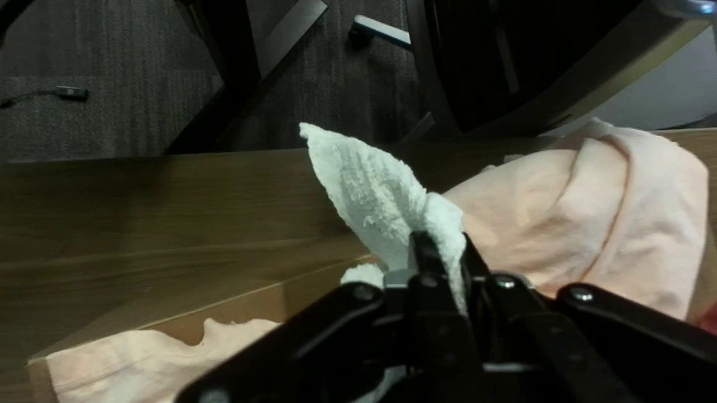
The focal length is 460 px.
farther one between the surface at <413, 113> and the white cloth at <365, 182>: surface at <413, 113>
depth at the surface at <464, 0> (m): 0.711
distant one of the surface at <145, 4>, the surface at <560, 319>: surface at <145, 4>
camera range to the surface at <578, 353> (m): 0.091
